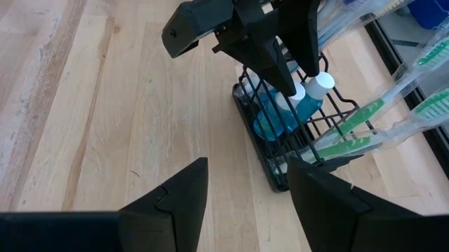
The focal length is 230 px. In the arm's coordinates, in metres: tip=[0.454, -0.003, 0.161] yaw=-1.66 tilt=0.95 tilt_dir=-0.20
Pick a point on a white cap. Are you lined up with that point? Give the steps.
White cap: pixel (321, 83)
Going straight down, the gripper lands at: (212, 224)
Gap right in the picture ≈ 0.093 m
Gap up in the picture ≈ 0.116 m
Picture right, in the arm's axes = (cos(yaw), sin(yaw)) = (cos(-1.66), sin(-1.66)) = (-0.089, -0.996)
Picture up, in the arm's axes = (-sin(yaw), cos(yaw)) = (0.996, -0.089)
Move = gap right × picture right + gap up × picture up = 0.093 × (-0.089, -0.996) + 0.116 × (0.996, -0.089) = (0.107, -0.103) m
New position = tip + move = (0.454, -0.003) + (0.107, -0.103) = (0.561, -0.106) m
Distance to move = √(0.107² + (-0.103)²) = 0.149 m
Lined up (within 0.02 m)? 0.149 ≥ 0.02, so no
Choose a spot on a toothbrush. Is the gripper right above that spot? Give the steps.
Toothbrush: pixel (429, 115)
Going straight down, the gripper lands at: (212, 224)
Gap right in the picture ≈ 0.112 m
Gap up in the picture ≈ 0.036 m
Picture right, in the arm's axes = (cos(yaw), sin(yaw)) = (cos(-1.66), sin(-1.66)) = (-0.089, -0.996)
Picture up, in the arm's axes = (-sin(yaw), cos(yaw)) = (0.996, -0.089)
Move = gap right × picture right + gap up × picture up = 0.112 × (-0.089, -0.996) + 0.036 × (0.996, -0.089) = (0.026, -0.115) m
New position = tip + move = (0.454, -0.003) + (0.026, -0.115) = (0.480, -0.118) m
Distance to move = √(0.026² + (-0.115)²) = 0.118 m
Lined up (within 0.02 m)? 0.118 ≥ 0.02, so no
